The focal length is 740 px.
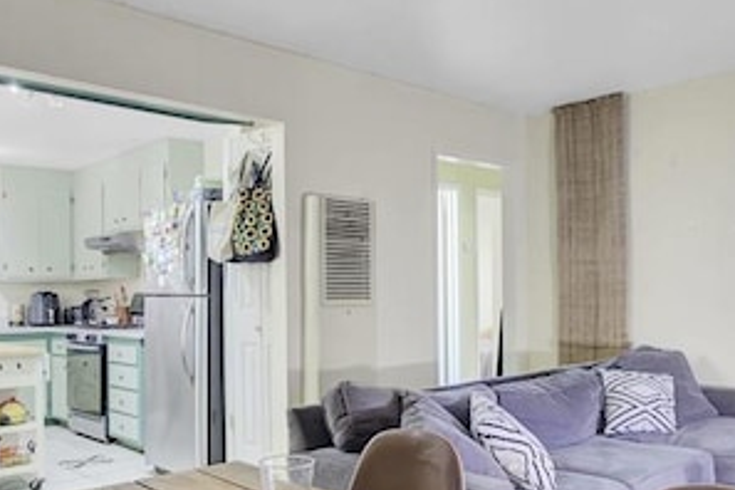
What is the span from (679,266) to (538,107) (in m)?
1.50

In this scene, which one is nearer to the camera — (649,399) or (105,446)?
(649,399)

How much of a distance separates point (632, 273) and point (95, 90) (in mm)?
3279

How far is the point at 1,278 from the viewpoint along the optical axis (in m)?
6.85

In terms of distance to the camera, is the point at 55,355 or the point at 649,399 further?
the point at 55,355

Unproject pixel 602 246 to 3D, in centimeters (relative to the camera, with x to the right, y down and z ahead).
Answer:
(158, 1, 478)

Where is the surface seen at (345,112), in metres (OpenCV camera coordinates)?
(-0.11, -0.74, 4.26)

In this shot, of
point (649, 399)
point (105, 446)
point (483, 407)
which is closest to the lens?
point (483, 407)

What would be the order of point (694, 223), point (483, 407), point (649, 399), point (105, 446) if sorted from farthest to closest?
point (105, 446) → point (694, 223) → point (649, 399) → point (483, 407)

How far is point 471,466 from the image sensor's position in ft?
8.33

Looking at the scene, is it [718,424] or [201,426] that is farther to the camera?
[201,426]

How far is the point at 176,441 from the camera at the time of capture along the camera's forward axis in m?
4.71

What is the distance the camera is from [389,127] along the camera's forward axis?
449cm

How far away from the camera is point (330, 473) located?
8.89 ft

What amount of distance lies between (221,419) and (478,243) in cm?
325

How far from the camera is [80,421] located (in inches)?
242

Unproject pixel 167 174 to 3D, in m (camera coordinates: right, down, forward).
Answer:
(-1.46, -0.51, 5.72)

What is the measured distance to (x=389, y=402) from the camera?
2.89 metres

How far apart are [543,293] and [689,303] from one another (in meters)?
1.11

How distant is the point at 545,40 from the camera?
148 inches

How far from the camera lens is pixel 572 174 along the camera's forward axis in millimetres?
4983

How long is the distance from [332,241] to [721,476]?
91.3 inches

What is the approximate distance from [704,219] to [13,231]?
5.65 meters
